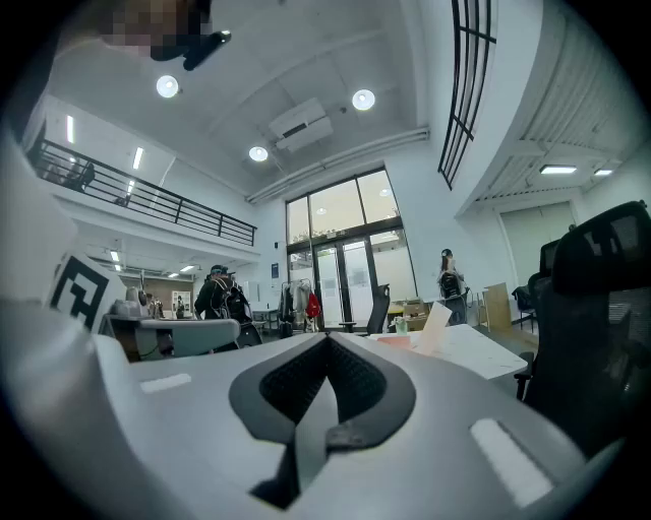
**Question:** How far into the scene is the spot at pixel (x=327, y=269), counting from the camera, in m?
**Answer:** Roughly 4.030 meters

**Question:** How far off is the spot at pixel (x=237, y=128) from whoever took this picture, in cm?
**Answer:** Roughly 302.8 centimeters

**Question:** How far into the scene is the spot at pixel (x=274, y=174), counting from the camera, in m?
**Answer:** Roughly 4.888 meters

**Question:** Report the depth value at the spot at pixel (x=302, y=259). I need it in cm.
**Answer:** Roughly 437.1 centimeters

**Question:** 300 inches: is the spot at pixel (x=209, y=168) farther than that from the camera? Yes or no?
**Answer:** No

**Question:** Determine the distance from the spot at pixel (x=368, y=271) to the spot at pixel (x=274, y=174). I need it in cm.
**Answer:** Roughly 457.4 centimeters

